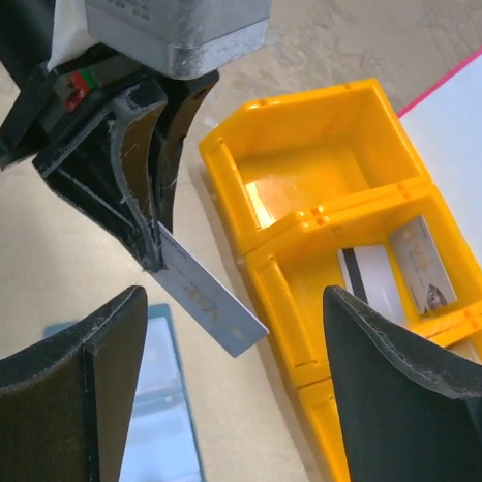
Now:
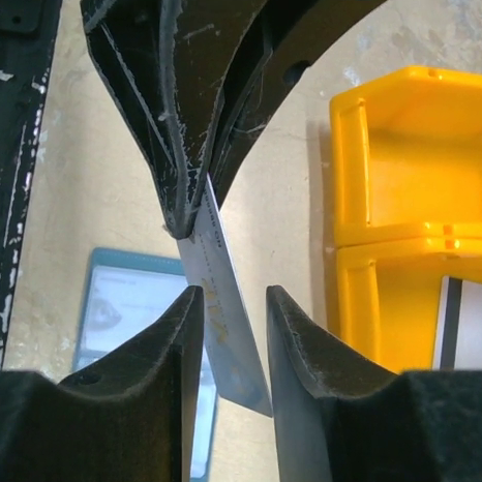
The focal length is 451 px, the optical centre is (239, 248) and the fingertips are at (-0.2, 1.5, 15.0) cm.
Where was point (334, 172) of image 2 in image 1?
[221, 200]
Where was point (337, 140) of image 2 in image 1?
[214, 174]
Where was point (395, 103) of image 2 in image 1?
[247, 133]
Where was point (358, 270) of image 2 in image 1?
[264, 267]
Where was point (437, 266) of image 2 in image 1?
[328, 244]
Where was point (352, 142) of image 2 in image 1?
[225, 172]
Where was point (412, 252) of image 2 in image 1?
[297, 238]
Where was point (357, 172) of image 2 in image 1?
[237, 193]
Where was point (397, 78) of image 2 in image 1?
[240, 113]
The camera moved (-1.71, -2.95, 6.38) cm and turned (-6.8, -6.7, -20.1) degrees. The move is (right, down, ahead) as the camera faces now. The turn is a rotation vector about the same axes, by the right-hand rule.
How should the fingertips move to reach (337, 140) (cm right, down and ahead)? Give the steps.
In image 1: (214, 174)
Lens distortion: small
Corrected for the turn = (214, 174) rotated by (6.8, 6.7, 20.1) degrees = (303, 123)
Parallax in x = 303 − 337 = -34 px
Pixels from centre = 303 − 239 = 64 px
Depth = (focal length × move right − pixels from centre × move ahead) ÷ parallax = (451 × (-1.71) − 64 × 6.38) ÷ (-34) = (-771.21 − 408.32) ÷ (-34) = -1179.53 ÷ (-34) = 34.7 cm
Right of the camera = (x − centre x) × depth ÷ focal length = (337 − 239) × 34.7 ÷ 451 = 7.5 cm
Down from the camera = (y − centre y) × depth ÷ focal length = (140 − 248) × 34.7 ÷ 451 = -8.3 cm
From the fingertips = (right, down, depth) − fingertips = (7.5, -8.3, 34.7) − (-0.2, 1.5, 15.0) = (7.7, -9.8, 19.7) cm
Between the fingers? no
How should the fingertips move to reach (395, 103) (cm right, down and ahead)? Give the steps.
In image 1: (247, 133)
Lens distortion: small
Corrected for the turn = (247, 133) rotated by (6.8, 6.7, 20.1) degrees = (351, 93)
Parallax in x = 351 − 395 = -44 px
Pixels from centre = 351 − 239 = 112 px
Depth = (focal length × move right − pixels from centre × move ahead) ÷ parallax = (451 × (-1.71) − 112 × 6.38) ÷ (-44) = (-771.21 − 714.56) ÷ (-44) = -1485.77 ÷ (-44) = 33.8 cm
Right of the camera ≈ 11.9 cm
Down from the camera ≈ -11.0 cm
From the fingertips = (right, down, depth) − fingertips = (11.9, -11.0, 33.8) − (-0.2, 1.5, 15.0) = (12.1, -12.5, 18.8) cm
Between the fingers? no
